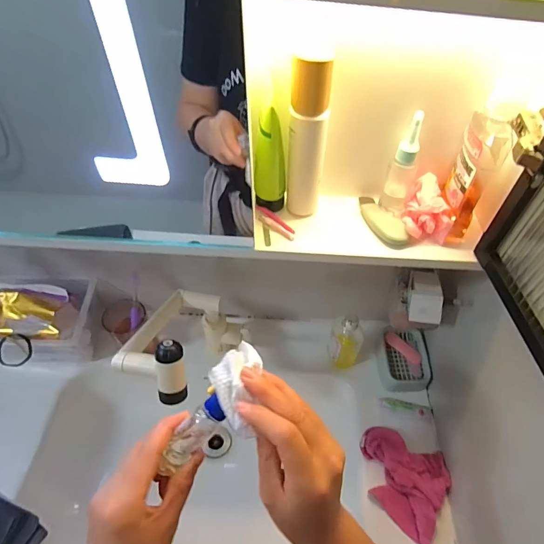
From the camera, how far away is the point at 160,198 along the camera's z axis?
2.219 m

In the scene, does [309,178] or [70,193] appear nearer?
[309,178]

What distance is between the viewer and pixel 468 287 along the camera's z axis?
1.902ft

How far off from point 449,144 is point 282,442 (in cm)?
39.9

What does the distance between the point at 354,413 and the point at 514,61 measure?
552 millimetres

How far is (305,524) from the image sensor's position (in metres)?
0.251

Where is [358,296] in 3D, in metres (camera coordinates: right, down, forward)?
(0.202, 0.060, 0.848)

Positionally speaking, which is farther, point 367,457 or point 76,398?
point 76,398

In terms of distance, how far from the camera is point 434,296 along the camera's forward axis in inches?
21.45

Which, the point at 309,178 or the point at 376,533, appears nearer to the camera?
the point at 309,178

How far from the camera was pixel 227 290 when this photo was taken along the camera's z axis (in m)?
0.829

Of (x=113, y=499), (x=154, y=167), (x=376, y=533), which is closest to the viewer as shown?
(x=113, y=499)

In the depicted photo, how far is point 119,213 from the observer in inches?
89.61

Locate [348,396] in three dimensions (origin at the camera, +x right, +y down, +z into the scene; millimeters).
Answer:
(145, 235, 674)

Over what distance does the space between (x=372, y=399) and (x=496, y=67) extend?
1.703 feet

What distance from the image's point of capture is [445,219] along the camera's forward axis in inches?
16.80

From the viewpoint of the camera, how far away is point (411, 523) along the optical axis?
1.722 ft

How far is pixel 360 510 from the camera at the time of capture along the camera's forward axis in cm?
55.8

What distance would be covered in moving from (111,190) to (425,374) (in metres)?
2.080

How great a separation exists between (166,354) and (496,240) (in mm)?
400

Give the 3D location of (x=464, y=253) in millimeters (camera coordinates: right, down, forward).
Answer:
(235, -22, 438)

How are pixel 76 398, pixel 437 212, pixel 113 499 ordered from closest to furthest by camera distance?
pixel 113 499, pixel 437 212, pixel 76 398

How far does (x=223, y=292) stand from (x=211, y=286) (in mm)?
31
